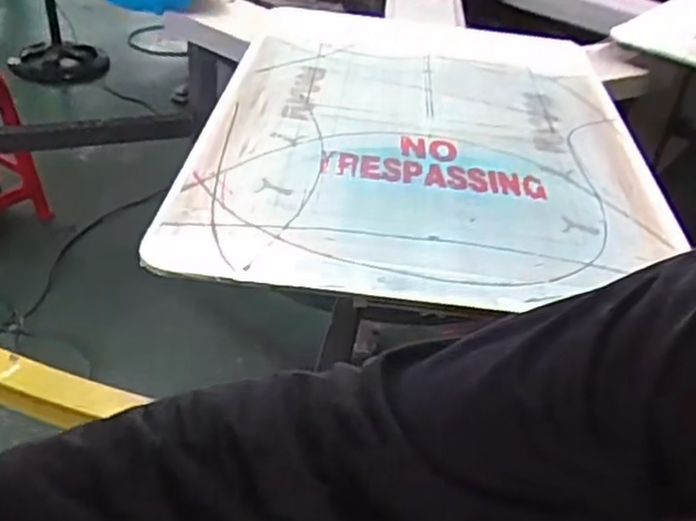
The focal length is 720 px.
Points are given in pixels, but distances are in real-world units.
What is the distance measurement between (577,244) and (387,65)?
529 mm

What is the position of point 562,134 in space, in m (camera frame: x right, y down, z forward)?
(0.313, -0.184, 1.041)

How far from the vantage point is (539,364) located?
0.328 m

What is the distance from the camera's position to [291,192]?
839 mm

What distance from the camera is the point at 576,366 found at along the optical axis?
0.318 metres

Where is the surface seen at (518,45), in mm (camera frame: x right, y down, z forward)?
(326, -413, 1365)

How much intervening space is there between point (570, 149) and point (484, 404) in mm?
736

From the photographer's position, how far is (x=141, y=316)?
185.7 cm

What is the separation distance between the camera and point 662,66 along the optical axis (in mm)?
1470

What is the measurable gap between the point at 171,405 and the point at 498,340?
18.6 cm

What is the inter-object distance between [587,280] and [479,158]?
26.1 centimetres

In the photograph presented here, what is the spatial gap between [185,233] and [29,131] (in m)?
1.145

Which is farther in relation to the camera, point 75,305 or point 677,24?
point 75,305

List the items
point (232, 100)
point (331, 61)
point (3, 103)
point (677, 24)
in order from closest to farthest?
1. point (232, 100)
2. point (331, 61)
3. point (677, 24)
4. point (3, 103)

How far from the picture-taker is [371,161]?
0.926 m

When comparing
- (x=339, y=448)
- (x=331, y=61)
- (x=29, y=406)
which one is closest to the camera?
(x=339, y=448)

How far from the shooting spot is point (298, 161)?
0.906m

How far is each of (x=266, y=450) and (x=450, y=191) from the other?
55.3 cm

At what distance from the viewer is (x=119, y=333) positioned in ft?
6.034

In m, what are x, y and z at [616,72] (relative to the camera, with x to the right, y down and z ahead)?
(0.540, -0.380, 1.431)

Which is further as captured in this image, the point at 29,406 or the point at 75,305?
the point at 75,305

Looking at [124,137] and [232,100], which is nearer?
[232,100]

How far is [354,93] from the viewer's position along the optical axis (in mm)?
1076
